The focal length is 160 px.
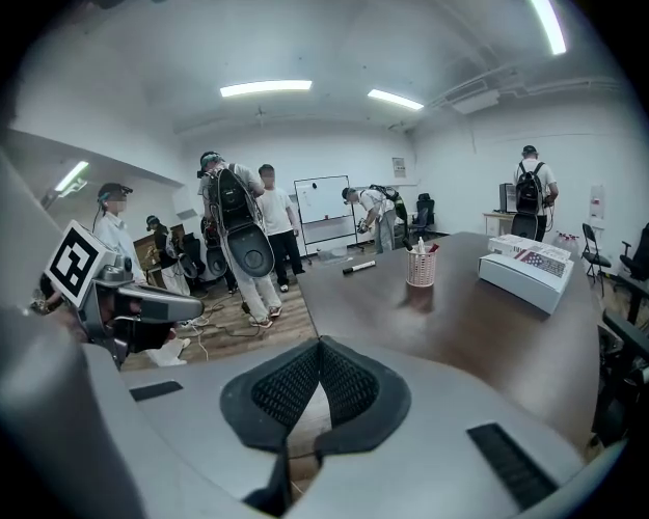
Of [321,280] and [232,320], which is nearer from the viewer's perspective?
[321,280]

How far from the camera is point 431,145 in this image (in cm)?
314.1

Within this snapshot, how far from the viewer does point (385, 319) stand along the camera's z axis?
317 mm

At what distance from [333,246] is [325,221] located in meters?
0.60

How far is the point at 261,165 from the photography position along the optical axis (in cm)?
281.7

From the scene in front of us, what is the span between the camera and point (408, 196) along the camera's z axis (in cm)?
396.6

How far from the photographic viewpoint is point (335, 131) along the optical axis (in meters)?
3.06

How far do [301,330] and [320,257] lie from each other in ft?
7.08

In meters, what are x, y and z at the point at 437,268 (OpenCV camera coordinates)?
(0.402, 0.031, 0.489)

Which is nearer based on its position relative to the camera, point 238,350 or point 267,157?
point 238,350

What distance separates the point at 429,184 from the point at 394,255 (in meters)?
4.40

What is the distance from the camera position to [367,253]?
3298 millimetres

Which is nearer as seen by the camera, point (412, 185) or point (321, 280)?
point (321, 280)

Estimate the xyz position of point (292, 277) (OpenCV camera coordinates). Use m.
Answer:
(-0.544, 0.307, 2.606)

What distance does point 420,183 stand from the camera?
390.1 cm

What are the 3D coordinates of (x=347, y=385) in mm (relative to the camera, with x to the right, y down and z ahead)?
(13, 72, 75)

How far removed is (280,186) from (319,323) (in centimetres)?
328.5

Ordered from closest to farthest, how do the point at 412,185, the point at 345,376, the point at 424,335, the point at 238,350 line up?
the point at 345,376 < the point at 424,335 < the point at 238,350 < the point at 412,185

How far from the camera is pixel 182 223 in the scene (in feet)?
8.28

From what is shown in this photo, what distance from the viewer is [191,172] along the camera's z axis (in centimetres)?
240.9

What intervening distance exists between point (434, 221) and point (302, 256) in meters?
3.67

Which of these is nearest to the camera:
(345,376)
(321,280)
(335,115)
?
(345,376)

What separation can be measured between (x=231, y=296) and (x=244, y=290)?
3.741 ft
